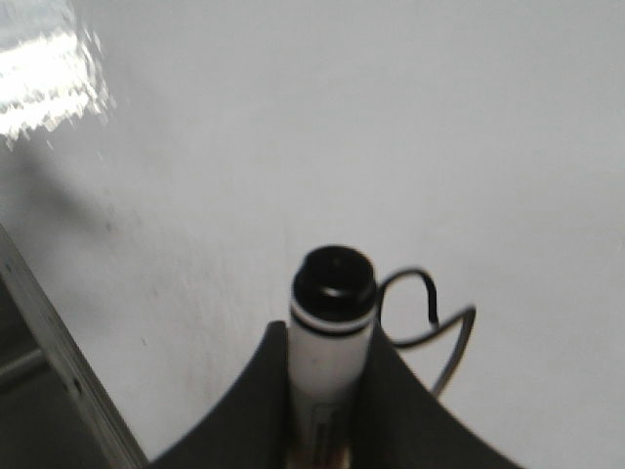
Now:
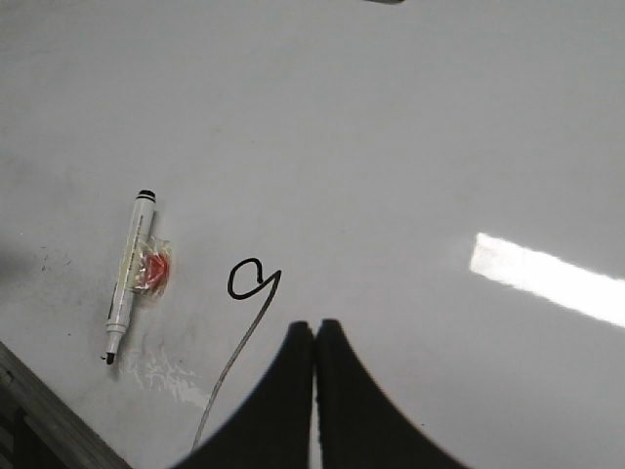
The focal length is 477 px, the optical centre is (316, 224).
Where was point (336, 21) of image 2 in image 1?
out of view
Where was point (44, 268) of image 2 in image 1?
[110, 226]
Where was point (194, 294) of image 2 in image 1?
hidden
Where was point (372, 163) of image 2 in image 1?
out of view
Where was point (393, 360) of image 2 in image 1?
out of view
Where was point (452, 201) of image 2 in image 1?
out of view
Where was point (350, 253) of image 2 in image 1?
out of view
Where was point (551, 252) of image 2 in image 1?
out of view
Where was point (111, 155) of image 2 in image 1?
[192, 47]
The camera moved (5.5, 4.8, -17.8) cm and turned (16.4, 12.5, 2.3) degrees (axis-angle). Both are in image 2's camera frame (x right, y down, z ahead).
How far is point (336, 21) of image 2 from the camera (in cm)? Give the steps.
Match in image 1: out of view, so can't triangulate
Depth ≈ 47.7 cm
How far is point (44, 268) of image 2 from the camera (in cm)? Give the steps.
Match in image 1: (110, 226)
Lens distortion: small
Corrected for the turn = (110, 226) rotated by (-16.4, -12.5, -2.3) degrees = (-41, 390)
Disparity in y = 390 − 268 = 122 px
Pixels from centre = 390 − 224 = 166 px
Depth = (focal length × move down − pixels from centre × move ahead) ÷ disparity = (477 × 4.8 − 166 × (-17.8)) ÷ 122 = (2289.6 − (-2954.8)) ÷ 122 = 5244.4 ÷ 122 = 43.0 cm
